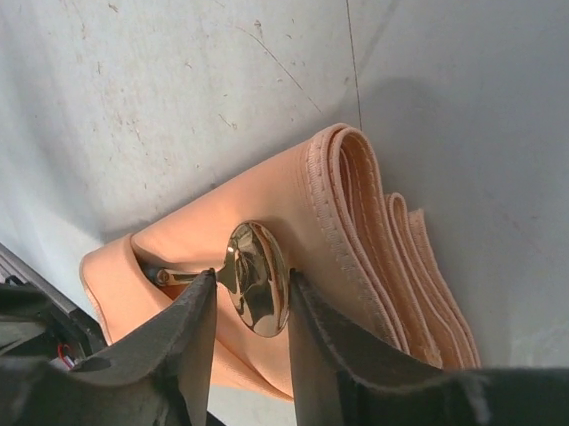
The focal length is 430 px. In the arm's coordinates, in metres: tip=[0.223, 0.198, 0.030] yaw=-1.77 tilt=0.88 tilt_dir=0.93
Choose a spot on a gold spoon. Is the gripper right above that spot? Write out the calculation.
Gold spoon: at (253, 273)
Where the gripper would land: (293, 255)
Error right in the picture ≈ 0.012 m (measured in the arm's xy plane; from this camera angle, the point appears left of the landing spot)
Error up in the picture ≈ 0.014 m (measured in the arm's xy plane; from this camera angle, the point appears below the landing spot)
Picture right, in the arm's axes = (cos(yaw), sin(yaw)) = (cos(-1.77), sin(-1.77)) = (-0.198, -0.980)
Picture up, in the arm's axes = (-sin(yaw), cos(yaw)) = (0.980, -0.198)
Move = error right × picture right + error up × picture up = 0.012 × (-0.198, -0.980) + 0.014 × (0.980, -0.198) = (0.011, -0.015) m
New position = tip + move = (0.223, 0.198) + (0.011, -0.015) = (0.234, 0.183) m
Distance to move = √(0.011² + (-0.015)²) = 0.019 m
Lined up (within 0.02 m)? 0.019 < 0.02, so yes
